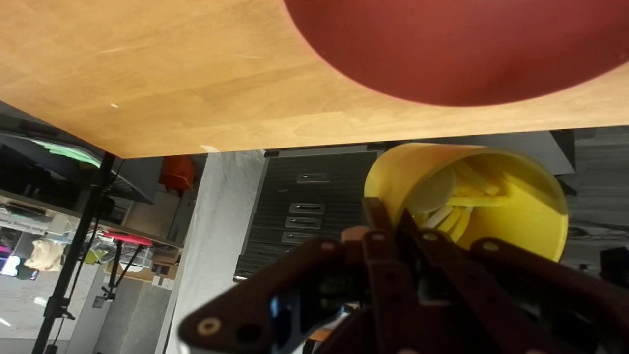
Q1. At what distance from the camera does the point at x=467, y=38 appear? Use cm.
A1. The depth is 23.1 cm.

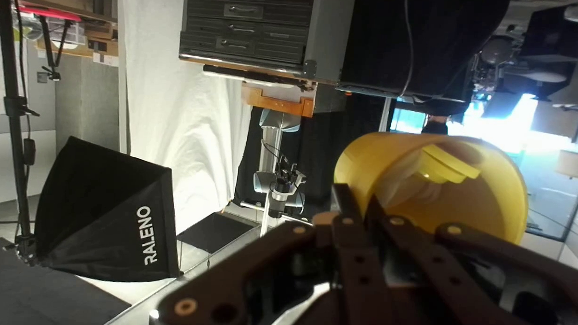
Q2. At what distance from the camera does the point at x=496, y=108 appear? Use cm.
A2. The depth is 392.5 cm.

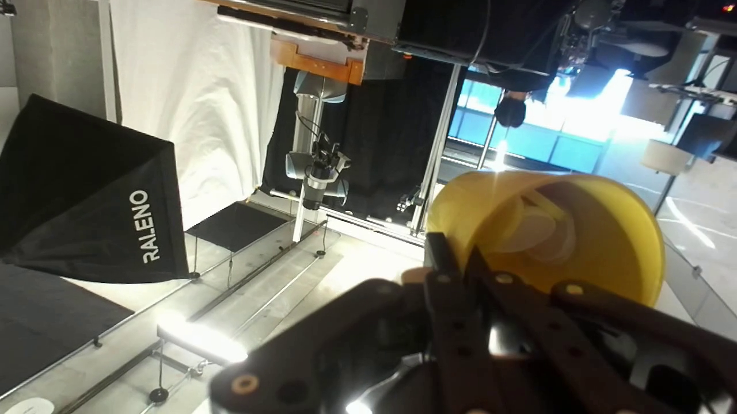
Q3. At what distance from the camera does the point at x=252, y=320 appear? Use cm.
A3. The depth is 362.7 cm.

